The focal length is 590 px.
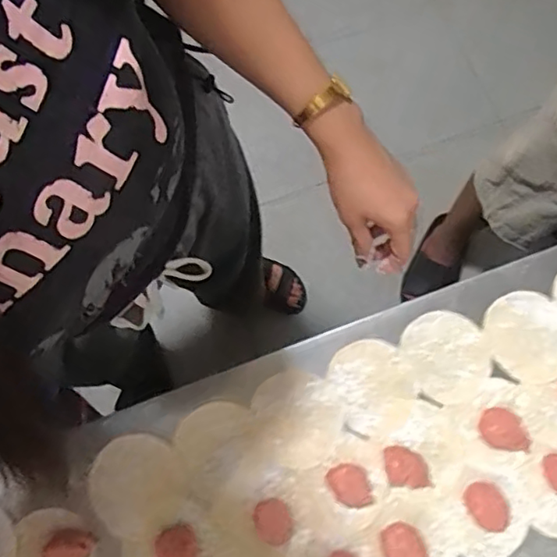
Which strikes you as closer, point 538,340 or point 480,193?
point 538,340

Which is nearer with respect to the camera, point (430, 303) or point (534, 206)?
point (430, 303)

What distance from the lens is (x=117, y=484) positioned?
1.675ft

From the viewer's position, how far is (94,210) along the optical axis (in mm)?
234

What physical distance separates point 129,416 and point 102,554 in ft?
0.409

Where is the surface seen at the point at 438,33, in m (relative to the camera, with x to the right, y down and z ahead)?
(0.430, -0.659, 1.586)

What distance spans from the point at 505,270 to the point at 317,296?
0.880 metres

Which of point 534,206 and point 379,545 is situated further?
point 534,206

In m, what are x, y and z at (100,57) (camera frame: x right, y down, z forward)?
(-0.064, -0.080, 0.213)

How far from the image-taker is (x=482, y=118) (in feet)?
4.933

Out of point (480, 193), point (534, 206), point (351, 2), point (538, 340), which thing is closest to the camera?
point (538, 340)

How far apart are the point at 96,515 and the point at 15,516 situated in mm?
68

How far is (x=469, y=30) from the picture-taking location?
1559 millimetres

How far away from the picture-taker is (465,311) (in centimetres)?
56.5

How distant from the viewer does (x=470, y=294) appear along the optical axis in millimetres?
563

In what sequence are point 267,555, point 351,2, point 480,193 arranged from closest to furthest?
point 267,555 → point 480,193 → point 351,2

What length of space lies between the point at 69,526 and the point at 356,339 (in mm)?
298

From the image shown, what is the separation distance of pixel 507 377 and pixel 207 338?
3.162ft

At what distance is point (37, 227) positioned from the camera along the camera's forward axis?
0.226 metres

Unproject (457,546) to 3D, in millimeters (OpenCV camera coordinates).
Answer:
(153, 229, 505)

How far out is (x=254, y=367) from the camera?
1.794 ft

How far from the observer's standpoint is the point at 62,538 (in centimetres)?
49.3

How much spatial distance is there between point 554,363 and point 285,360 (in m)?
0.248
